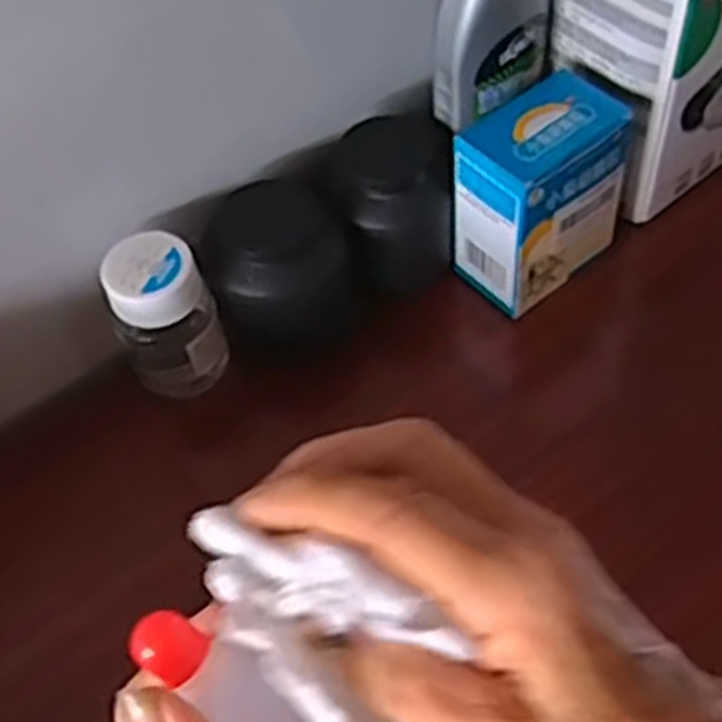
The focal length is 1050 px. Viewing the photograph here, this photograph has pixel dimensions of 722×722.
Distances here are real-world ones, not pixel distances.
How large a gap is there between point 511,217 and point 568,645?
0.251m

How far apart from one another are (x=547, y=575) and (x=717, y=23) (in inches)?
12.14

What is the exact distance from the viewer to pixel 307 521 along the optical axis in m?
0.267

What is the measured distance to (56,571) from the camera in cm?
51.2

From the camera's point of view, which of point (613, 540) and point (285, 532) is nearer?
point (285, 532)

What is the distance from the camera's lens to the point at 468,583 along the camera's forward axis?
0.249m

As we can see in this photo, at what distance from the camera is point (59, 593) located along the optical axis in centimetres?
51.1

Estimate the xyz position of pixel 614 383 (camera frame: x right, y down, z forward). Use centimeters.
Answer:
(15.7, 1.4, 63.4)

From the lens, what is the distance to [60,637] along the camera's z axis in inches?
19.99

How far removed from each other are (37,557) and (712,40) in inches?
15.49

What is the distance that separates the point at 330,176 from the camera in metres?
0.481

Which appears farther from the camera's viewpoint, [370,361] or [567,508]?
[567,508]

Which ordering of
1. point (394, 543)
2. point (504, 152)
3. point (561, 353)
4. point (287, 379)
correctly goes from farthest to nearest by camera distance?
point (561, 353) > point (287, 379) > point (504, 152) > point (394, 543)

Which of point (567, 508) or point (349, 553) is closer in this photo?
point (349, 553)

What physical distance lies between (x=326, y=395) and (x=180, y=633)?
0.994 ft

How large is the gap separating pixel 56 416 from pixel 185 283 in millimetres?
110

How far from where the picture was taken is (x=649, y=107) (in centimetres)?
47.6

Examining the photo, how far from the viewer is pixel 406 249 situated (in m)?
0.504

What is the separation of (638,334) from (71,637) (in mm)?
351

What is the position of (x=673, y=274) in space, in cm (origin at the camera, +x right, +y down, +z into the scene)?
(17.6, -4.9, 57.8)

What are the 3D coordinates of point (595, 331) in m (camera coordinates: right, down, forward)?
(0.142, -0.018, 0.626)

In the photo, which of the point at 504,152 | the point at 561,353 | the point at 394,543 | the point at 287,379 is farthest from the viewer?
the point at 561,353

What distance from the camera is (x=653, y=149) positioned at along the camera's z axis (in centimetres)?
50.0
